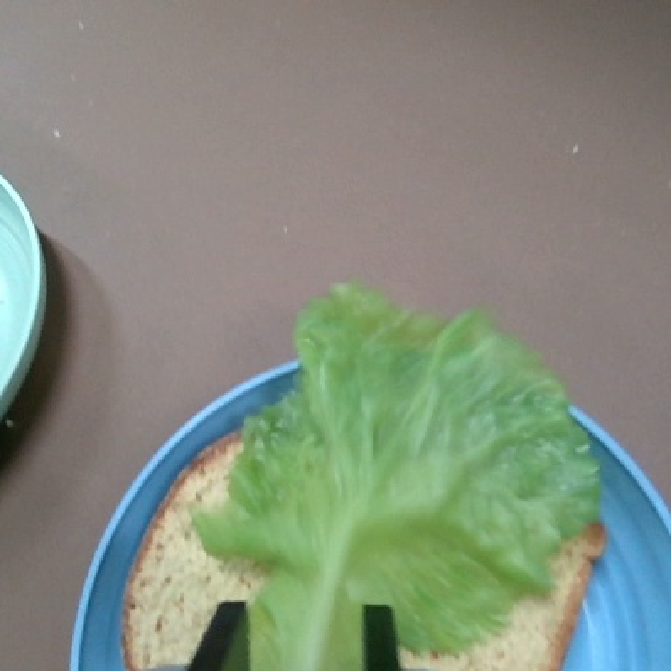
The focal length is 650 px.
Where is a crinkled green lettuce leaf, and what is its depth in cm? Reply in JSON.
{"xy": [413, 457], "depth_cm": 19.6}
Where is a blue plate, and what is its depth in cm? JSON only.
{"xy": [649, 575], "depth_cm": 19.7}
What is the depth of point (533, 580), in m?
0.19
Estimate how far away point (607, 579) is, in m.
0.20
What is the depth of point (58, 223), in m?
0.32
